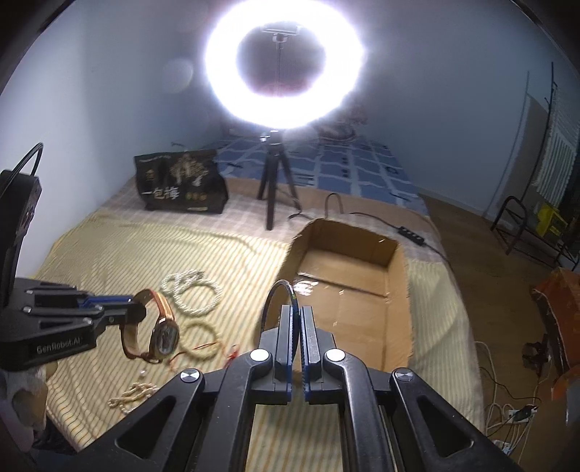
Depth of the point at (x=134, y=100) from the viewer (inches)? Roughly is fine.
19 inches
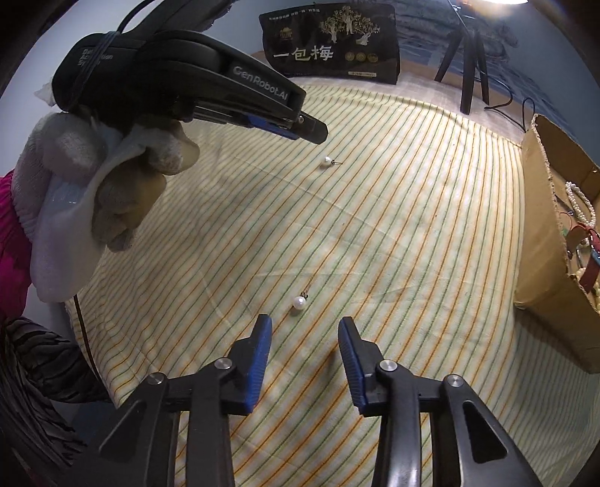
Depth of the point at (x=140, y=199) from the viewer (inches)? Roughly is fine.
4 inches
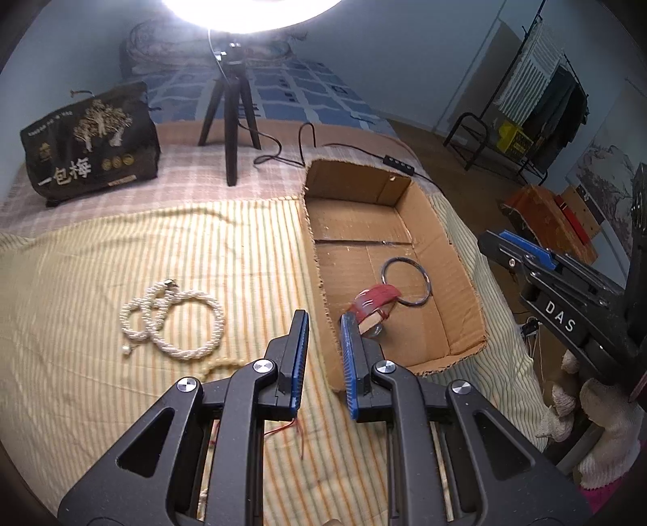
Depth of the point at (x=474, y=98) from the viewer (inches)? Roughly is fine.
61 inches
